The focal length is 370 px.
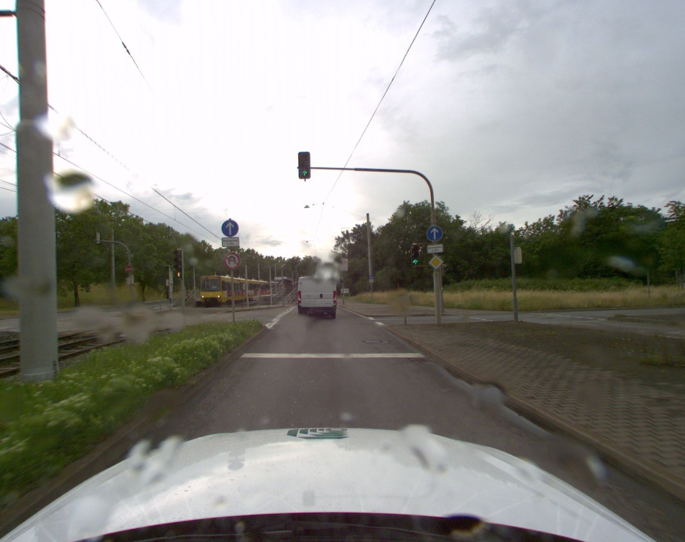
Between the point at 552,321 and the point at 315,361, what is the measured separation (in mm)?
10386

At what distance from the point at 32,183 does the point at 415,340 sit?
28.6 feet

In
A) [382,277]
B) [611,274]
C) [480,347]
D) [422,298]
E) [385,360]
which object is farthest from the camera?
[382,277]

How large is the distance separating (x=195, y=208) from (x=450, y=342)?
908cm

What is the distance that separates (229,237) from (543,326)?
10713 millimetres

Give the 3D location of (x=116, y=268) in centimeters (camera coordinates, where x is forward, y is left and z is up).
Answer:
(2719, 1755, 16)

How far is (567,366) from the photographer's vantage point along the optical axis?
6.70 m

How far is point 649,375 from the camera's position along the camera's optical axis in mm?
5996

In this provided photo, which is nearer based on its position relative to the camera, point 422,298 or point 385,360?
point 385,360

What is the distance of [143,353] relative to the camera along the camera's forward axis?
641cm

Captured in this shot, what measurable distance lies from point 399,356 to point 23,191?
725 cm

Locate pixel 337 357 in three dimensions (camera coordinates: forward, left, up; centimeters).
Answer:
(787, 14, -184)

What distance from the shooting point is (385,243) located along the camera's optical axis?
4962 centimetres

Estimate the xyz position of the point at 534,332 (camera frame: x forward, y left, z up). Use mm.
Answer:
(11107, -5496, -1766)

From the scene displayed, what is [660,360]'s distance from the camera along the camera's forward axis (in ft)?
22.8

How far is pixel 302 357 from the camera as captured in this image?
7.87 meters

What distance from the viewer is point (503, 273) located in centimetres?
4564

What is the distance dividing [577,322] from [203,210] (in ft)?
46.9

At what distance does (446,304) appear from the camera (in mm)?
27059

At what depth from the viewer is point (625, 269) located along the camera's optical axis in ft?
134

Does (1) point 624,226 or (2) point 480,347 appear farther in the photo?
(1) point 624,226

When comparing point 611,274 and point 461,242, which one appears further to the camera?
point 461,242

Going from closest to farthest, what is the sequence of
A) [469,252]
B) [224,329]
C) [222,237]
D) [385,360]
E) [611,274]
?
[385,360] < [224,329] < [222,237] < [611,274] < [469,252]
